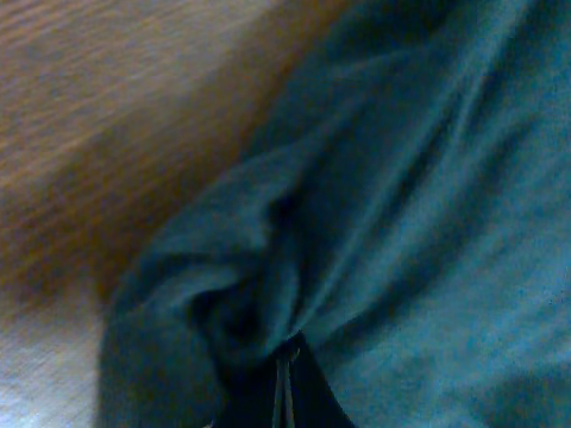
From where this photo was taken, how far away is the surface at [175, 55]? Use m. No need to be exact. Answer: The surface at [175, 55] sits about 0.08 m away.
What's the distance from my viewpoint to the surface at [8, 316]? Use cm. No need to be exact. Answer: Its depth is about 8 cm.
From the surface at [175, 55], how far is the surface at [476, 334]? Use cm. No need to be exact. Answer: My estimate is 13 cm.
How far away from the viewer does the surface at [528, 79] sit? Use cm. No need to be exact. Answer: Close to 11 cm.
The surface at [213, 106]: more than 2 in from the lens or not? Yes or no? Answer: yes
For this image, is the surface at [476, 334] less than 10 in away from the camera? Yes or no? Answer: yes
